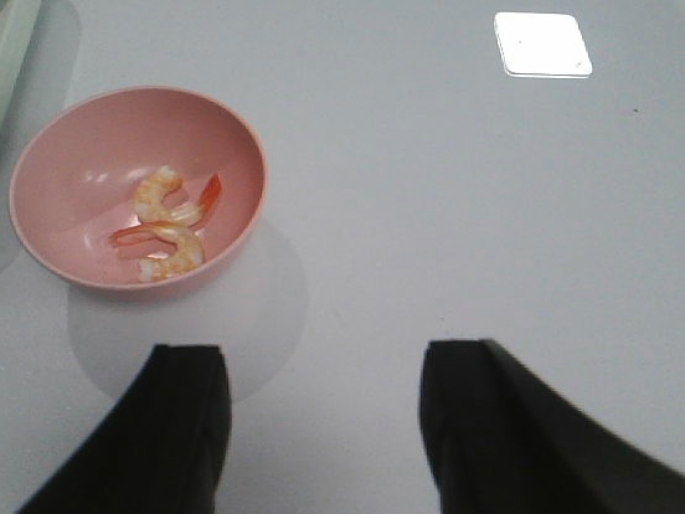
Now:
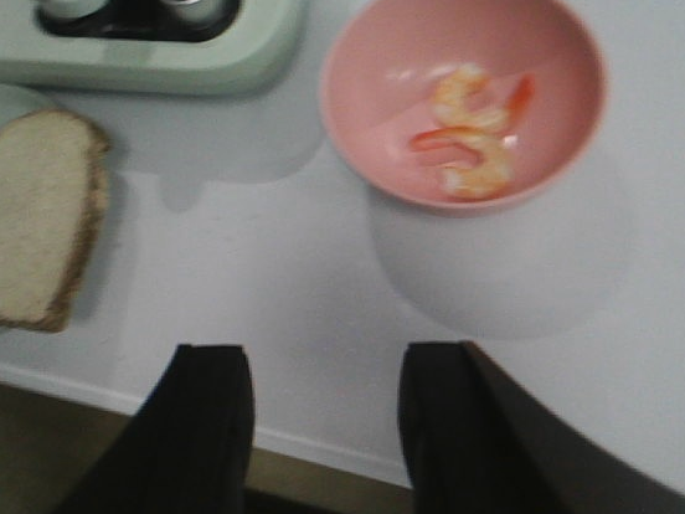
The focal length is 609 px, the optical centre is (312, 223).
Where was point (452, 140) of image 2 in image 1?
[151, 235]
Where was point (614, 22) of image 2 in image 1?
[286, 136]
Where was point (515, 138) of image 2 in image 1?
[206, 229]
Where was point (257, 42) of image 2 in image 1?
out of view
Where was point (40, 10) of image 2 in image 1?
out of view
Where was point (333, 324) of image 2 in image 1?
[27, 429]
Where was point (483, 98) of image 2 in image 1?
[178, 197]
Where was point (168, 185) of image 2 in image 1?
out of view
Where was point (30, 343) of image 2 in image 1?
out of view
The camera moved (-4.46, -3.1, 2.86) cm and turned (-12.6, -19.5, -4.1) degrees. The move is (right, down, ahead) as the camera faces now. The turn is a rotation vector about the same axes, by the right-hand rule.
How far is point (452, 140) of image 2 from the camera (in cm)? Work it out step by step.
In image 1: (151, 235)
Lens distortion: small
Corrected for the turn = (151, 235) rotated by (12.6, 19.5, 4.1) degrees = (366, 96)
Parallax in x = 366 - 452 = -86 px
Pixels from centre = 366 - 312 = 54 px
Depth = (focal length · move right - pixels from centre · move ahead) / parallax = (609 · (-4.46) - 54 · 2.86) / (-86) = (-2716.14 - 154.44) / (-86) = -2870.58 / (-86) = 33.4 cm
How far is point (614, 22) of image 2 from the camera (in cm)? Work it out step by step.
In image 1: (286, 136)
Lens distortion: small
Corrected for the turn = (286, 136) rotated by (12.6, 19.5, 4.1) degrees = (517, -11)
Parallax in x = 517 - 614 = -97 px
Pixels from centre = 517 - 312 = 205 px
Depth = (focal length · move right - pixels from centre · move ahead) / parallax = (609 · (-4.46) - 205 · 2.86) / (-97) = (-2716.14 - 586.3) / (-97) = -3302.44 / (-97) = 34.0 cm
